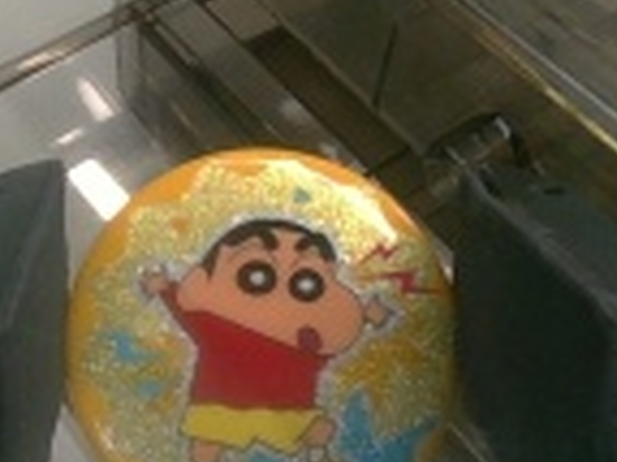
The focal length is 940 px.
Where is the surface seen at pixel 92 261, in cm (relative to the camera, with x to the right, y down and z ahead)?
(-2.0, 0.3, 8.7)

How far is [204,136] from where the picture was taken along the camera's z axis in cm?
20.6

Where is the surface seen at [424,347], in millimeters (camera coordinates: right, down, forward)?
(10, 11, 89)

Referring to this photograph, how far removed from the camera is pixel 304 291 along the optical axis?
8.7 cm

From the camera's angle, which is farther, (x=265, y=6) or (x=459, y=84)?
(x=265, y=6)

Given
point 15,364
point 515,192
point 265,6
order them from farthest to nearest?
point 265,6 > point 515,192 > point 15,364

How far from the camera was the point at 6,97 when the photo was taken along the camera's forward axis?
199 mm

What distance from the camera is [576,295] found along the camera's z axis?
0.077 metres

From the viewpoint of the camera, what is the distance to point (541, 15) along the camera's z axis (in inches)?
4.74

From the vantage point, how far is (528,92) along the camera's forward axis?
0.119m

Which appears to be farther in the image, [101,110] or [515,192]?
[101,110]

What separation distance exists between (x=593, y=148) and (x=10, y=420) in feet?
0.249

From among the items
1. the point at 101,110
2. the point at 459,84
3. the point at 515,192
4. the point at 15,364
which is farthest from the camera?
the point at 101,110

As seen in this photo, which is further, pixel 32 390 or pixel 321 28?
pixel 321 28

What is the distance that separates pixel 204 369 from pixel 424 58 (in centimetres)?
6.4

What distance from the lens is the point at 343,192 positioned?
8.9 centimetres

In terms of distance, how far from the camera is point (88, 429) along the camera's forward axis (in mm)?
86

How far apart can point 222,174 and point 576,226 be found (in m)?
0.032

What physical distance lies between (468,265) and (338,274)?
14 mm

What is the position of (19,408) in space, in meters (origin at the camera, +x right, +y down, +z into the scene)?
(-0.024, 0.014, 0.075)

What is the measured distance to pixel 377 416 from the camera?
8.7 cm
